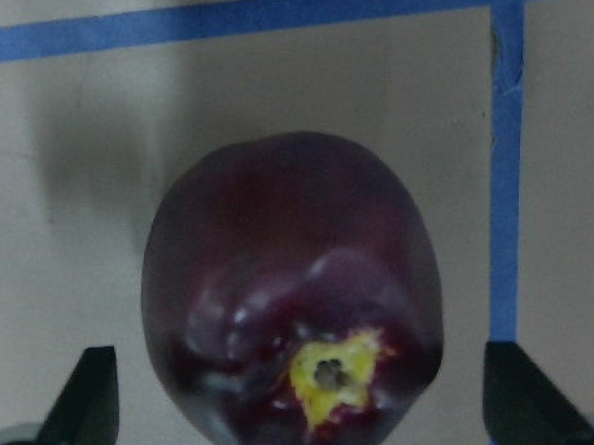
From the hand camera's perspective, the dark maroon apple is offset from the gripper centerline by 0.025 m up.
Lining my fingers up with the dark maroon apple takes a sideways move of 0.003 m left.
